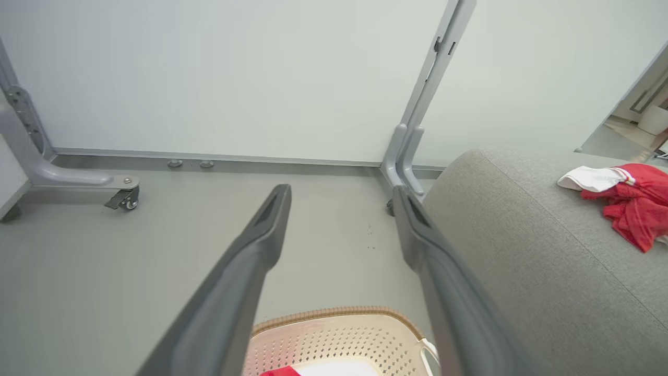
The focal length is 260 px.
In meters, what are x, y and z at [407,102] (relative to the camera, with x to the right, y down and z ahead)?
(0.224, -0.239, 0.778)

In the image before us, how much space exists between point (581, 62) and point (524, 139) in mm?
310

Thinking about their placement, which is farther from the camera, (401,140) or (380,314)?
(401,140)

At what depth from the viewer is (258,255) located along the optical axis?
2.95 inches

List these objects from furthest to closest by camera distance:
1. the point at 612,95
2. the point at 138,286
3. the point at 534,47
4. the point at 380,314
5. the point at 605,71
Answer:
the point at 612,95, the point at 605,71, the point at 534,47, the point at 138,286, the point at 380,314

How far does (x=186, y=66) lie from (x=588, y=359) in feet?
2.92

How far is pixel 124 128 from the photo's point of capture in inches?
24.57

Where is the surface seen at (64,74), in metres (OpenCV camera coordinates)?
(-0.583, -0.229, 0.519)

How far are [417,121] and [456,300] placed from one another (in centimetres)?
83.1

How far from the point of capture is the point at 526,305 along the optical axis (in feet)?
1.35

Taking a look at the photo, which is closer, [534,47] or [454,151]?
[534,47]

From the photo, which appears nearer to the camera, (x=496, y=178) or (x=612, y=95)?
(x=496, y=178)

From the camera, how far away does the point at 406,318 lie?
40.2 centimetres

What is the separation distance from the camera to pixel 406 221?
0.300 feet

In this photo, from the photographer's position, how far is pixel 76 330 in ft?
1.35

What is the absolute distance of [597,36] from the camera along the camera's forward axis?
2.560ft

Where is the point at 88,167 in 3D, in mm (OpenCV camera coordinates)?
(-680, -36, 683)

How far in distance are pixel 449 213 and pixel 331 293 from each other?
0.32 metres

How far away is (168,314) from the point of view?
467 mm

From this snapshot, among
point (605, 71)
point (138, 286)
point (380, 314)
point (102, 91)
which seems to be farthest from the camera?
point (605, 71)

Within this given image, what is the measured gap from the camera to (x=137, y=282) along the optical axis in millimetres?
497

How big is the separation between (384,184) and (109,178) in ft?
2.60

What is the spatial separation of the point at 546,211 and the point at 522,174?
0.09 meters
